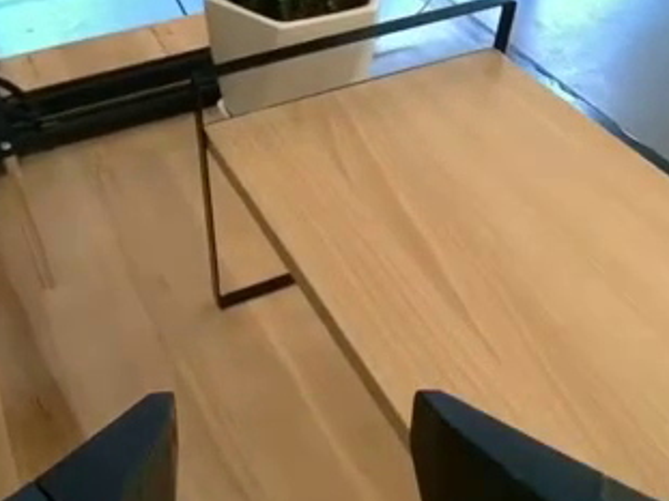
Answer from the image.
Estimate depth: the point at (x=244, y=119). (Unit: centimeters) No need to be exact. 40 cm.
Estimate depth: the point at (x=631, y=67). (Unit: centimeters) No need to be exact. 247 cm.
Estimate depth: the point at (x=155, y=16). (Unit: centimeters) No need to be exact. 263 cm.
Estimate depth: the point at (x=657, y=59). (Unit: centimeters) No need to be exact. 251 cm.
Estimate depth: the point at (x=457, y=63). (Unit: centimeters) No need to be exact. 45 cm.
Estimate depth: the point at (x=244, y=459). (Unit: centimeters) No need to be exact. 40 cm.
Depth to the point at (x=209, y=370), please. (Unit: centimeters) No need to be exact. 45 cm.
